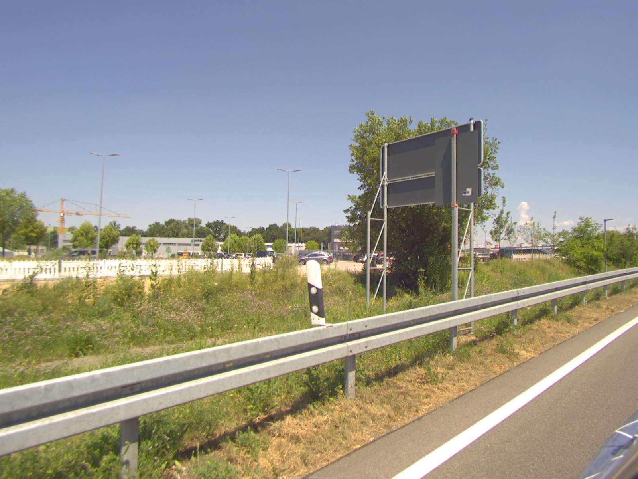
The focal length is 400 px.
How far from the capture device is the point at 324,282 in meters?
16.3

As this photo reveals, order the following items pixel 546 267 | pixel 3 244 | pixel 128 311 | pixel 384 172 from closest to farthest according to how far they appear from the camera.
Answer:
pixel 384 172, pixel 128 311, pixel 546 267, pixel 3 244

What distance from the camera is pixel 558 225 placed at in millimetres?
31428

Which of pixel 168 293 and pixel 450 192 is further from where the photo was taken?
pixel 168 293

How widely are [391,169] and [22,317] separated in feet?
30.1

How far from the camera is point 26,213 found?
2469 inches

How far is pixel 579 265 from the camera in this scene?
3365cm

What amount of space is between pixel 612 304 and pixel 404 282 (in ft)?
33.2

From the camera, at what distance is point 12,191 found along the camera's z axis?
60913mm

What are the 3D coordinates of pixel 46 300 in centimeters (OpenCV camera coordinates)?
(-697, 150, 998)

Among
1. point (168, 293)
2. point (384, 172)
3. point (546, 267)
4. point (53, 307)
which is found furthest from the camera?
point (546, 267)

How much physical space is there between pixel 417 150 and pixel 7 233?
73.7 metres

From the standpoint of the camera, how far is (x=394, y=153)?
27.0ft

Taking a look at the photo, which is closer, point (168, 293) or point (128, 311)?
point (128, 311)

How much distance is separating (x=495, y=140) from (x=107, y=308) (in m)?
16.0

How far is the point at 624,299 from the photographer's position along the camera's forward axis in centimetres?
1026

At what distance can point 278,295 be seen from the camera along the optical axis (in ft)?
46.5

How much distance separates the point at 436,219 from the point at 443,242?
2.05m

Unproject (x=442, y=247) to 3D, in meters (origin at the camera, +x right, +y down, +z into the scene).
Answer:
(5.86, 0.35, 18.86)

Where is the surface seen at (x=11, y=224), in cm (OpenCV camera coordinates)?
(-4719, -227, 5974)

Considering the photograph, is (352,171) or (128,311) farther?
(352,171)

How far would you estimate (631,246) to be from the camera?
37.1 m

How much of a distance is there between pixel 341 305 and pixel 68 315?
27.9 ft
